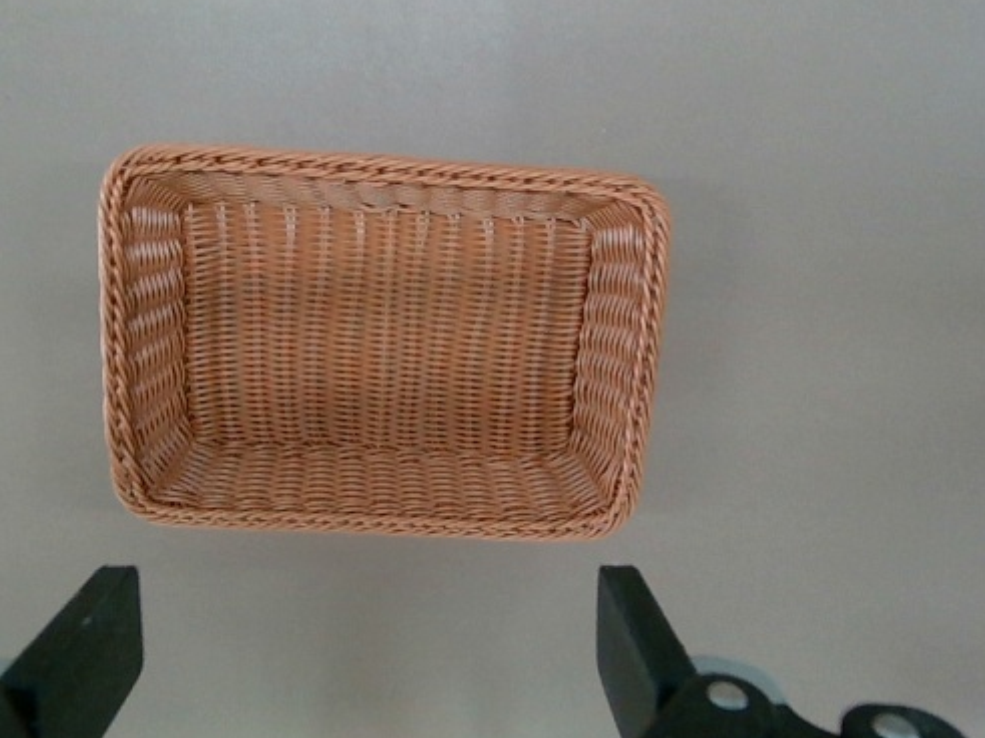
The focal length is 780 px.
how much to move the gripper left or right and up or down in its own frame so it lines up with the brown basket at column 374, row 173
17 millimeters to the left, then 104 millimeters up
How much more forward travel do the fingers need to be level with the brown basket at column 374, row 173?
around 304 millimeters
